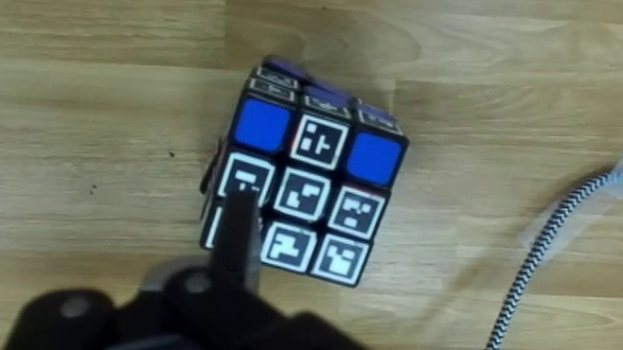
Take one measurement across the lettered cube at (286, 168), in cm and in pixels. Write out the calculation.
True size ≈ 5.8 cm
Opposite edges: (219, 145), (387, 203)
Size in pixels = √((387 - 219)² + (203 - 145)²) = 178 px
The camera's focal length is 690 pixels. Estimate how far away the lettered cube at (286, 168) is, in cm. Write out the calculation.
Distance = focal length × true size / size in pixels = 690 × 5.8 / 178 = 22.5 cm
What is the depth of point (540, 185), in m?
0.294
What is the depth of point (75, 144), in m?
0.277
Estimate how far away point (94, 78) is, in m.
0.270
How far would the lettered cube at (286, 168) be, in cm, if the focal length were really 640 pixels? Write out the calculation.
Distance = focal length × true size / size in pixels = 640 × 5.8 / 178 = 20.9 cm
